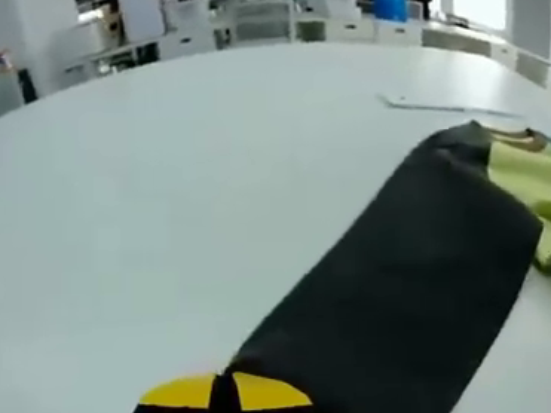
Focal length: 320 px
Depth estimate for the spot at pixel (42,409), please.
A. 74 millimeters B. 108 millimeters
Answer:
B
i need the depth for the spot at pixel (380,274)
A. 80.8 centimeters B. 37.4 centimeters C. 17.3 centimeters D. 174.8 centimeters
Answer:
C
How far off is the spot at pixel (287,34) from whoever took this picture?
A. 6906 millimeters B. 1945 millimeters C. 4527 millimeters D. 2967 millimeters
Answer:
B
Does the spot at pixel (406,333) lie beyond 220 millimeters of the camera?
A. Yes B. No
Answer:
B
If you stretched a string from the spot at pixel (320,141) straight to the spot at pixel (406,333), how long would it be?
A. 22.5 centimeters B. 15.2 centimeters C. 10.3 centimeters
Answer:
A
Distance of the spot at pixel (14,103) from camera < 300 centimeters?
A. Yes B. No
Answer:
A
